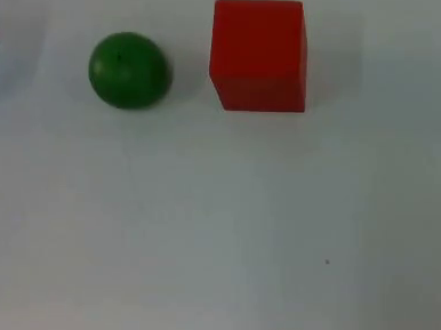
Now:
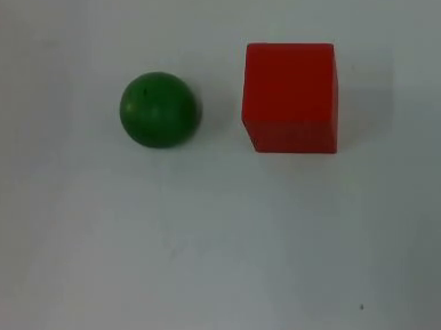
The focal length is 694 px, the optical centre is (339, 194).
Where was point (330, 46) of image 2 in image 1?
[299, 4]
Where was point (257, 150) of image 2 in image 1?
[225, 108]
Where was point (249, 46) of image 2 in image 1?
[218, 1]
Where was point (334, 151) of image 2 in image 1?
[303, 109]
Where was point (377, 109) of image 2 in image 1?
[347, 69]
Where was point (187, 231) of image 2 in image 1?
[158, 191]
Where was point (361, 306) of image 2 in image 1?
[332, 262]
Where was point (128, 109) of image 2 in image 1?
[97, 68]
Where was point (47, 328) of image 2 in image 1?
[17, 287]
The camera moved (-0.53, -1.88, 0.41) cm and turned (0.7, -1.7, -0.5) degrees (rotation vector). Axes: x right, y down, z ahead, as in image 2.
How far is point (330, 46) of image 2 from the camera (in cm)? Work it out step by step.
Same point in image 1: (299, 4)
Lens distortion: small
Corrected for the turn = (299, 4) rotated by (-0.7, 1.7, 0.5) degrees = (321, 13)
Disparity in y = 13 - 46 = -33 px
Pixels from centre = 13 - 194 = -181 px
Depth = (focal length * move down - pixels from centre * move ahead) / disparity = (694 * (-1.88) - (-181) * 0.41) / (-33) = (-1304.72 - (-74.21)) / (-33) = -1230.51 / (-33) = 37.3 cm
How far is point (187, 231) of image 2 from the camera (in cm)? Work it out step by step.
Same point in image 1: (158, 191)
Lens distortion: small
Corrected for the turn = (158, 191) rotated by (-0.7, 1.7, 0.5) degrees = (180, 198)
Disparity in y = 198 - 231 = -33 px
Pixels from centre = 198 - 194 = 4 px
Depth = (focal length * move down - pixels from centre * move ahead) / disparity = (694 * (-1.88) - 4 * 0.41) / (-33) = (-1304.72 - 1.64) / (-33) = -1306.36 / (-33) = 39.6 cm
